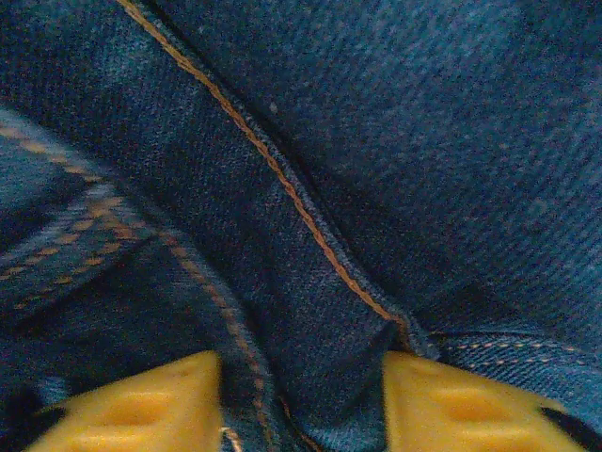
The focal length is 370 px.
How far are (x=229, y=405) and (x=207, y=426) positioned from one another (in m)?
0.013

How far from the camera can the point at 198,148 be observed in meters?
0.086

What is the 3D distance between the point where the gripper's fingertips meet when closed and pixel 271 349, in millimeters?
10

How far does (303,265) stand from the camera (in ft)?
0.281

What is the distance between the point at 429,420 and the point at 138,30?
0.100m

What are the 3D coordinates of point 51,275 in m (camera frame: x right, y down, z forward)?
(-0.055, 0.010, 0.081)

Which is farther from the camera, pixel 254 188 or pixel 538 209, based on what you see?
pixel 254 188

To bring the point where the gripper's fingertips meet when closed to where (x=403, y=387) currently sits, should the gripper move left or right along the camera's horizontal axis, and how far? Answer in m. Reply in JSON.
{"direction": "right", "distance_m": 0.020}

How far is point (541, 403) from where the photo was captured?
6.5 cm

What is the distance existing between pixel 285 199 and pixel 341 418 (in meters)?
0.055

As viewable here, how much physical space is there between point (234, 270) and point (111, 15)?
6.4 centimetres

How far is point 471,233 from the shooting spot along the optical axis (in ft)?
0.215

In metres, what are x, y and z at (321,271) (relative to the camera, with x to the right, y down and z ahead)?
(0.005, 0.010, 0.085)

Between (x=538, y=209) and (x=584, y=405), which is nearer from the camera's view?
(x=538, y=209)

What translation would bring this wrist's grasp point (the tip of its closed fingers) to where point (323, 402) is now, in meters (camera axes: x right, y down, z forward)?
(0.005, 0.008, -0.001)

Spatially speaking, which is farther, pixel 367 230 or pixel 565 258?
pixel 367 230

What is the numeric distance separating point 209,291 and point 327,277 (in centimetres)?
2.8

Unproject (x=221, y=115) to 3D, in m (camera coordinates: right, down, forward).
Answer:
(-0.018, -0.026, 0.085)

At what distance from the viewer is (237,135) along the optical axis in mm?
85

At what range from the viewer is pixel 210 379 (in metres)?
0.081

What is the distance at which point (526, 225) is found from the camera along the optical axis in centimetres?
6.1

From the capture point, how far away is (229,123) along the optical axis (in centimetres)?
8.5

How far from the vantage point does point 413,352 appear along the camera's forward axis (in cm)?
8.3

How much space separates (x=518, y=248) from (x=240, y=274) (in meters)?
0.059
